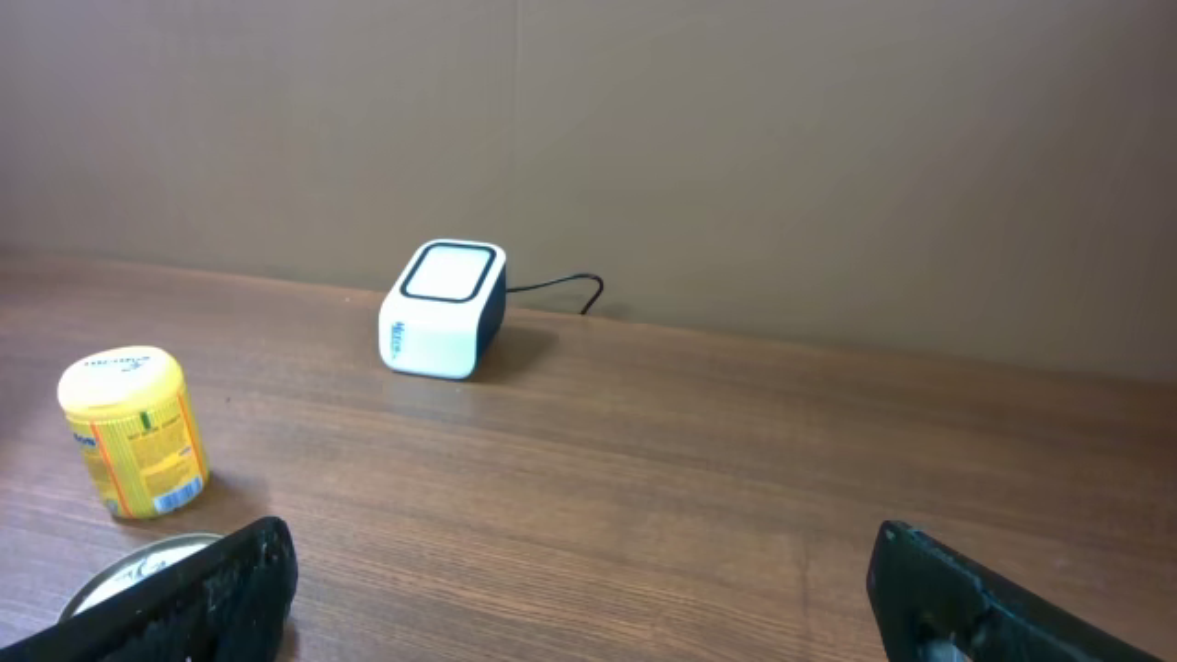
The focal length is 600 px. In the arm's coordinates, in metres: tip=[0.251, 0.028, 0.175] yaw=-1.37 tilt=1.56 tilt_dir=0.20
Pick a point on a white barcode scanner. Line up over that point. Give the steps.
White barcode scanner: pixel (444, 309)
Going straight down, the gripper lands: below the image
Offset right in the image ≈ -0.114 m
Offset up in the image ≈ 0.394 m
Image right, in the arm's axes = (cos(yaw), sin(yaw)) = (cos(-1.37), sin(-1.37)) = (0.199, -0.980)
Image up, in the arm's axes = (-sin(yaw), cos(yaw)) = (0.980, 0.199)
Move = offset right × image right + offset up × image up = -0.114 × (0.199, -0.980) + 0.394 × (0.980, 0.199) = (0.363, 0.190) m
New position = tip + move = (0.251, 0.028) + (0.363, 0.190) = (0.614, 0.218) m
Distance to move = √(0.363² + 0.190²) = 0.410 m
Already lined up (within 0.02 m)? 0.410 ≥ 0.02, so no
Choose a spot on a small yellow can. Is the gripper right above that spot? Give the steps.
Small yellow can: pixel (124, 401)
Going straight down, the gripper lands: below the image
Offset right in the image ≈ -0.247 m
Offset up in the image ≈ 0.203 m
Image right, in the arm's axes = (cos(yaw), sin(yaw)) = (cos(-1.37), sin(-1.37)) = (0.199, -0.980)
Image up, in the arm's axes = (-sin(yaw), cos(yaw)) = (0.980, 0.199)
Move = offset right × image right + offset up × image up = -0.247 × (0.199, -0.980) + 0.203 × (0.980, 0.199) = (0.150, 0.282) m
New position = tip + move = (0.251, 0.028) + (0.150, 0.282) = (0.401, 0.310) m
Distance to move = √(0.150² + 0.282²) = 0.319 m
Lined up (within 0.02 m)? 0.319 ≥ 0.02, so no
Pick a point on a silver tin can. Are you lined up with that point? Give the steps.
Silver tin can: pixel (129, 567)
Going straight down, the gripper lands: below the image
Offset right in the image ≈ -0.210 m
Offset up in the image ≈ 0.135 m
Image right, in the arm's axes = (cos(yaw), sin(yaw)) = (cos(-1.37), sin(-1.37)) = (0.199, -0.980)
Image up, in the arm's axes = (-sin(yaw), cos(yaw)) = (0.980, 0.199)
Move = offset right × image right + offset up × image up = -0.210 × (0.199, -0.980) + 0.135 × (0.980, 0.199) = (0.091, 0.233) m
New position = tip + move = (0.251, 0.028) + (0.091, 0.233) = (0.342, 0.261) m
Distance to move = √(0.091² + 0.233²) = 0.250 m
Lined up (within 0.02 m)? 0.250 ≥ 0.02, so no
